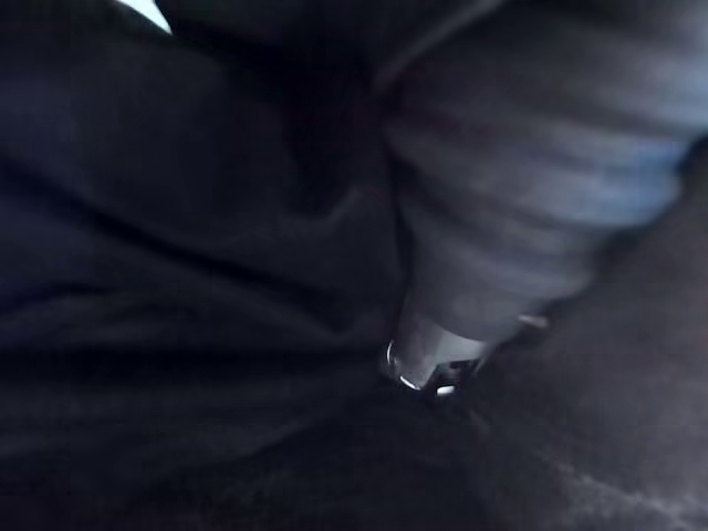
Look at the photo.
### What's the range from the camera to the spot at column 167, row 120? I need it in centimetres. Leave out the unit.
8

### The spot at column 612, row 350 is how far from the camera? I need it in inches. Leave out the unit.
4

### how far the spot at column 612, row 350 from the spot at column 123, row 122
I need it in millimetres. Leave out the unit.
136

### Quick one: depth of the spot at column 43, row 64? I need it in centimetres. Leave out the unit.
7

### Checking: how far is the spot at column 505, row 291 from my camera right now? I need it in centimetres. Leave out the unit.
8

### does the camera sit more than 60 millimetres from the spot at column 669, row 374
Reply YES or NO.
YES

